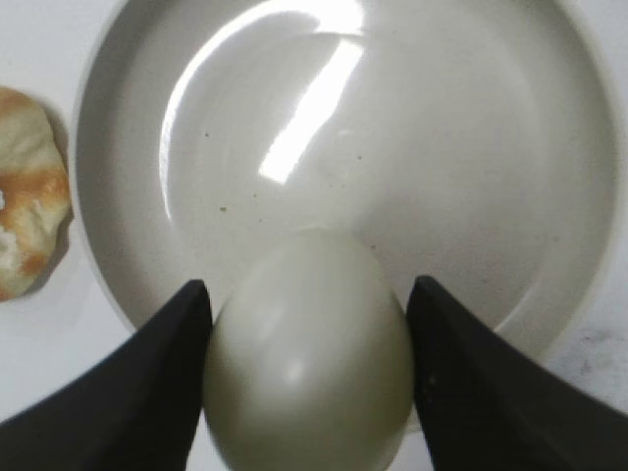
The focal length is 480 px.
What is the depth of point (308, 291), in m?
0.10
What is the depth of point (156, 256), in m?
0.20
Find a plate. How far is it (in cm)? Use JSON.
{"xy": [437, 130], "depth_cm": 18.2}
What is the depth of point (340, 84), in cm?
18.6
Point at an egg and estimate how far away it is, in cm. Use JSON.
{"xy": [308, 380], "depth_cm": 8.8}
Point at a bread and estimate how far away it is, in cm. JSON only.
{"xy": [33, 177], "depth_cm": 20.2}
